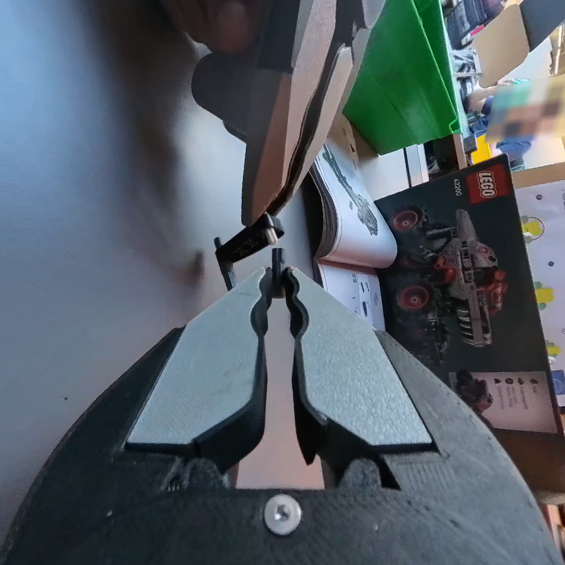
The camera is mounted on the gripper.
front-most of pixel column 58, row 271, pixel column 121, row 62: pixel column 58, row 271
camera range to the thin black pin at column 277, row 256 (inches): 5.8
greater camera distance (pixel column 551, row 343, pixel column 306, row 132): pixel column 551, row 343
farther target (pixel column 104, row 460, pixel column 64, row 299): pixel column 64, row 299
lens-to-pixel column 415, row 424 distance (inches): 2.6
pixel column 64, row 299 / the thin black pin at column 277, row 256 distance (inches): 3.5
